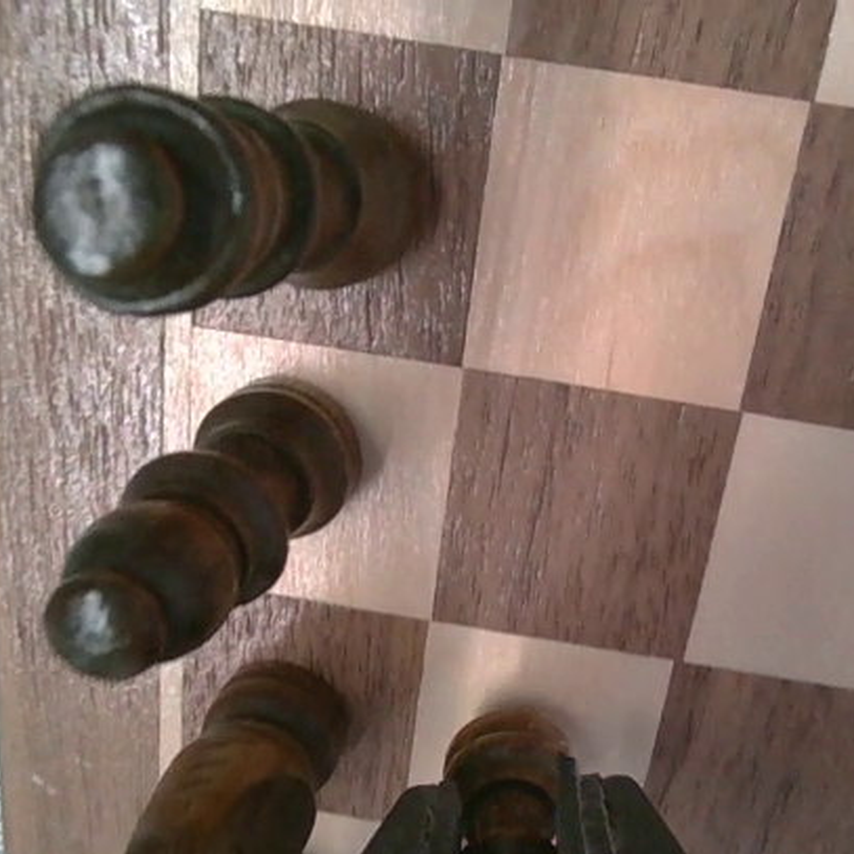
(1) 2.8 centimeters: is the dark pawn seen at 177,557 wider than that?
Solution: No
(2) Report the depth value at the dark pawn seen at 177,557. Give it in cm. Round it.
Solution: 7 centimeters
